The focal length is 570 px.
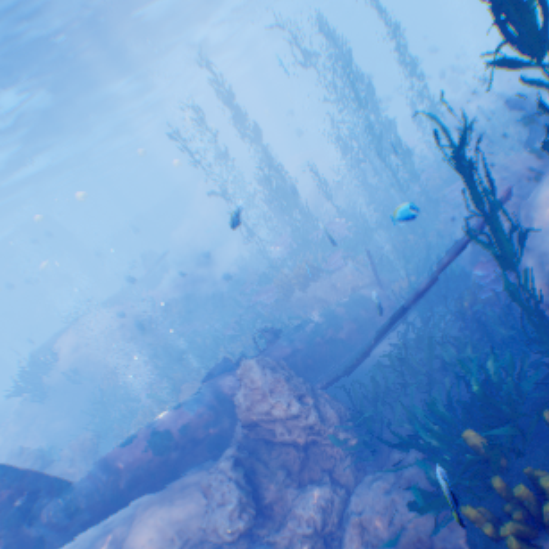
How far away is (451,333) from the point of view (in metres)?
11.5

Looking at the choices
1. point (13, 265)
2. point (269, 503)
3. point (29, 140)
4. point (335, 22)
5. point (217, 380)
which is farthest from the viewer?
point (335, 22)

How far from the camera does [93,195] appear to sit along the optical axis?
279 feet

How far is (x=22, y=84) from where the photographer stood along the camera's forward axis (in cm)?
2790

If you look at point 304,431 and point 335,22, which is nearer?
point 304,431

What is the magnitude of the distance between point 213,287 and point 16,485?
26.0 m

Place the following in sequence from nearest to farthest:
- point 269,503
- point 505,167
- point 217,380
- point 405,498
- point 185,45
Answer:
point 405,498 < point 269,503 < point 217,380 < point 505,167 < point 185,45

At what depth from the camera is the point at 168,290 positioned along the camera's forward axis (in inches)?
1433

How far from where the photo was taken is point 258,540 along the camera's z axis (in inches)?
395

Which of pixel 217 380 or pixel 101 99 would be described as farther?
pixel 101 99

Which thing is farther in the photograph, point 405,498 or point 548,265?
point 548,265

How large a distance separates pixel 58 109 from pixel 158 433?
28.0 metres

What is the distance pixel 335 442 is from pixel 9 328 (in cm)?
4629

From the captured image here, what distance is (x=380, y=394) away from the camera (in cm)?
1015

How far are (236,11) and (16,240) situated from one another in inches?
1066

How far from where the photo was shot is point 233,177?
87.3 feet

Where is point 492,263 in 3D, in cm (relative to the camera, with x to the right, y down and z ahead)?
(444, -18, 1150)

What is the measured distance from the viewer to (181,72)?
4691cm

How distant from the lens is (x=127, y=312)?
29.1 m

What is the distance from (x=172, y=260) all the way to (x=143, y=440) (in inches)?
1676

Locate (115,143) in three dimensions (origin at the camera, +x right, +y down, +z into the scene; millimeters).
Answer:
(-14132, -11125, 57182)

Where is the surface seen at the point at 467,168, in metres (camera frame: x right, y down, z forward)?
(2.36, -1.23, 7.13)

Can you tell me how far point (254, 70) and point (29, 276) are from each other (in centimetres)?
3593
